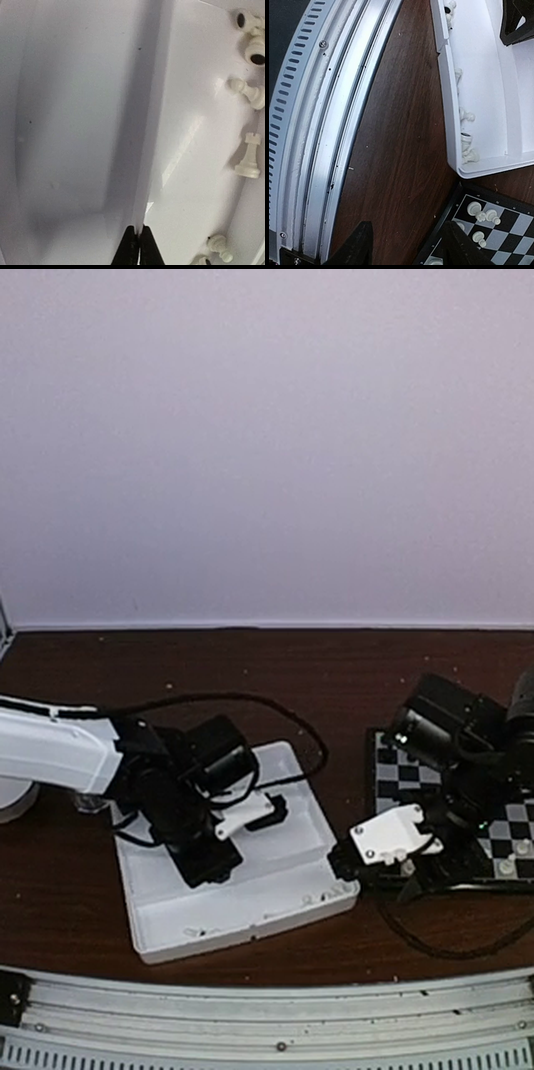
Compared with the fingertips, the tray at (65,138) sits off to the side by 0.041 m to the left.
Along where the gripper points, the separation between its tips and the tray at (65,138) is 0.026 m.
